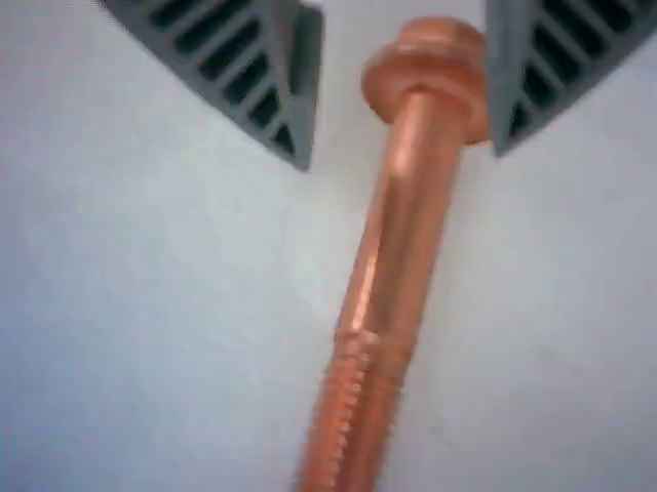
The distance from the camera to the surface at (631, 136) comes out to 12.8 centimeters.
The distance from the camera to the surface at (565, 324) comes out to 15.1 centimeters.
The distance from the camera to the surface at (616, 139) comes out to 13.0 centimeters.
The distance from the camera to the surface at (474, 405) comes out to 17.2 centimeters.
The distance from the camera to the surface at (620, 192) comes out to 13.3 centimeters.
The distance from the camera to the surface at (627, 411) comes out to 15.6 centimeters.
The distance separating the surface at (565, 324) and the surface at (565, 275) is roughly 1.7 centimeters.
